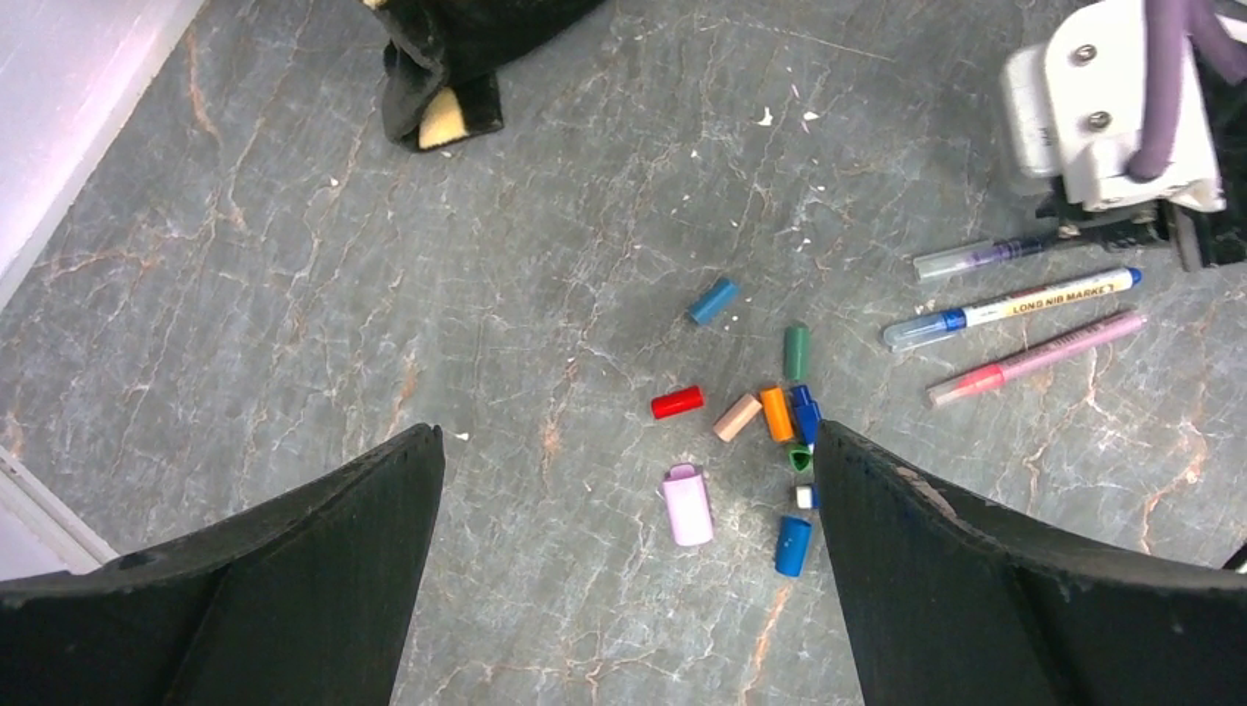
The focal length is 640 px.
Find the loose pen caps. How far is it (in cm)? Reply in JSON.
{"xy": [738, 416], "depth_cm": 36.8}
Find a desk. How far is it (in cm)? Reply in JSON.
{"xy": [368, 265], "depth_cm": 40.9}
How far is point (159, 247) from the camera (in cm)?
43.1
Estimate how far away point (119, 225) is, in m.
0.435
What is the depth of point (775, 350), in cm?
37.3
